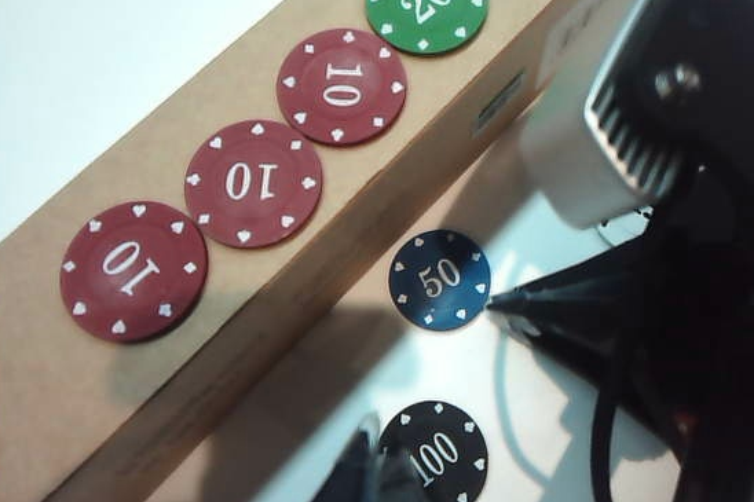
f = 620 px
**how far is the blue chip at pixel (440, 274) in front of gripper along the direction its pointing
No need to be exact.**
Approx. 13 cm.

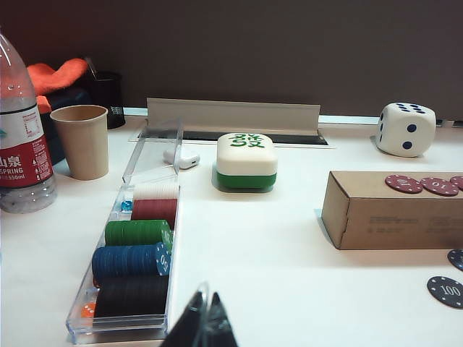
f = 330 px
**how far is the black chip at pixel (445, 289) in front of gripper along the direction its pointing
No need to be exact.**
Approx. 16 cm.

